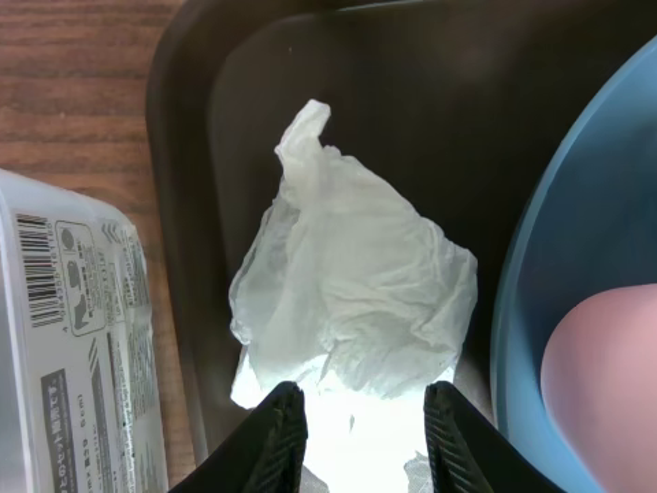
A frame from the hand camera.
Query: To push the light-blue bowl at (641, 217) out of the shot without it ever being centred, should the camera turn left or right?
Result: Left
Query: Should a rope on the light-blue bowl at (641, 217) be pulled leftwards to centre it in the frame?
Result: Yes
